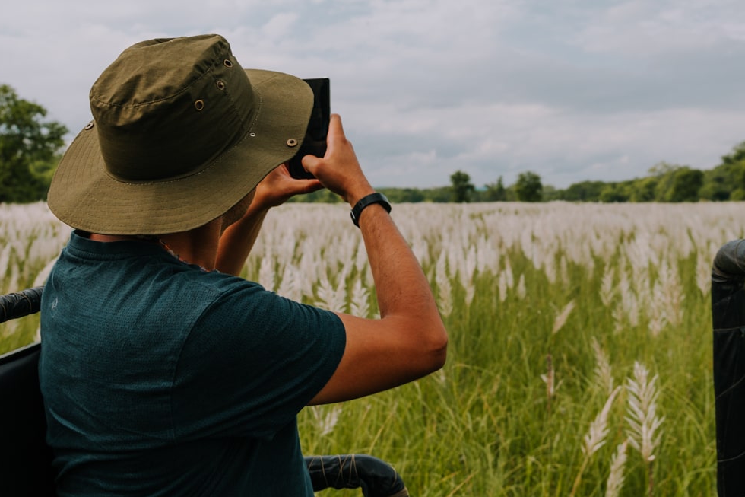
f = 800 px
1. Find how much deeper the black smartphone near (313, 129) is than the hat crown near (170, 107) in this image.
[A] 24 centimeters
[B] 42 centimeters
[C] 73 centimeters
A
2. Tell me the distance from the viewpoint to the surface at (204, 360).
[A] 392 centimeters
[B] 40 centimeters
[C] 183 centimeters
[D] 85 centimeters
D
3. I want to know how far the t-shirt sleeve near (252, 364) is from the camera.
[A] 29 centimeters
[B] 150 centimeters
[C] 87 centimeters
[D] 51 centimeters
C
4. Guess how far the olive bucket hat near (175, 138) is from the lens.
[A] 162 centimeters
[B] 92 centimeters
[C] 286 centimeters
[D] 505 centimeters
B
